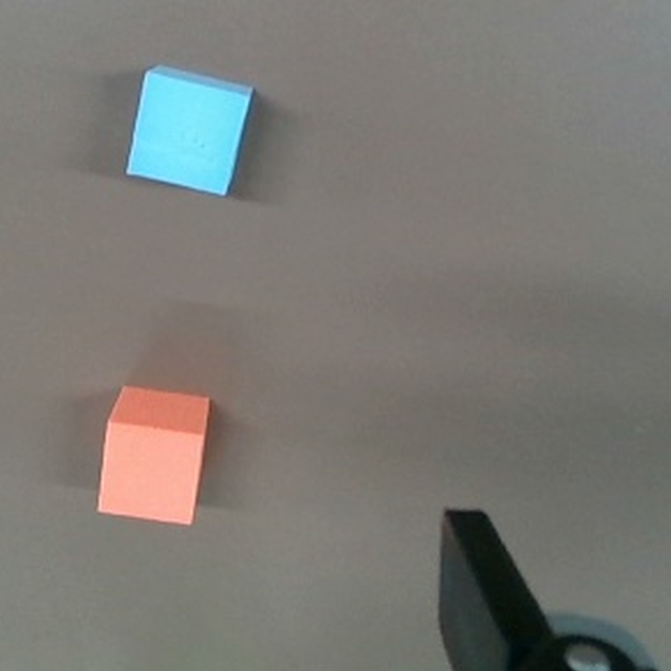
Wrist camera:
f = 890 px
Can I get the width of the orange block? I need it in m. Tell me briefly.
Width-wise, the orange block comes in at 0.06 metres.

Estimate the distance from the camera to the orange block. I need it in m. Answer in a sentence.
Seen from the camera, the orange block lies at a depth of 0.56 metres.

